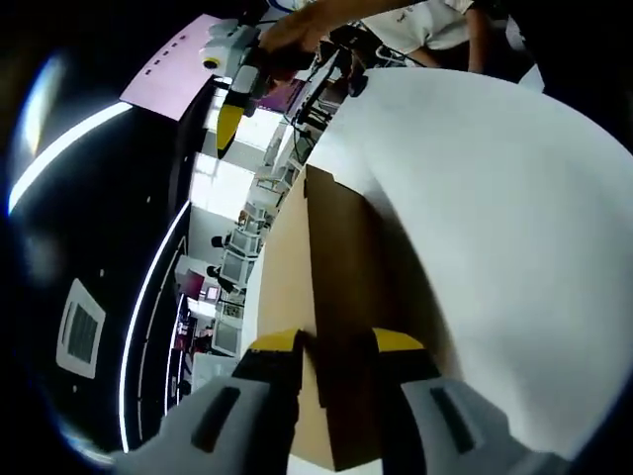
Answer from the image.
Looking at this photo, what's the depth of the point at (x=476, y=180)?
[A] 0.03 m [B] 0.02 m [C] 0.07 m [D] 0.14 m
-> D
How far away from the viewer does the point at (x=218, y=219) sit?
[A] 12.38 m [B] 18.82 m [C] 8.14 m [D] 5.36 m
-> D
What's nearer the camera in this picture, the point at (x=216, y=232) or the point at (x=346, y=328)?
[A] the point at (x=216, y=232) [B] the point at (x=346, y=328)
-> B
